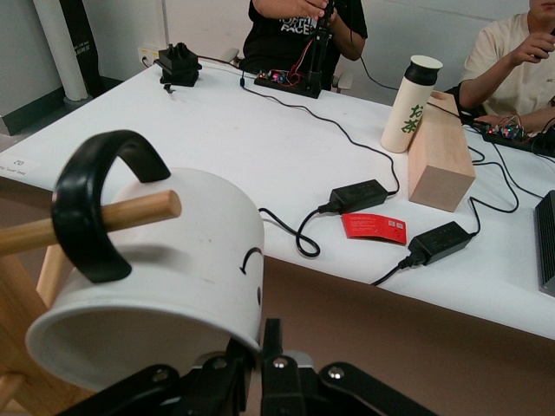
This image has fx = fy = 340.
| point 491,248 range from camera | 62.1 centimeters |
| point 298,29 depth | 139.0 centimeters |
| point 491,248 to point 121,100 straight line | 88.7 centimeters |
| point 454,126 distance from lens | 76.0 centimeters |
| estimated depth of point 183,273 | 11.2 centimeters |
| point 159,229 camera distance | 12.3 centimeters |
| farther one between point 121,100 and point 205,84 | point 205,84 |
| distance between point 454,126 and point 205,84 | 66.5 centimeters |
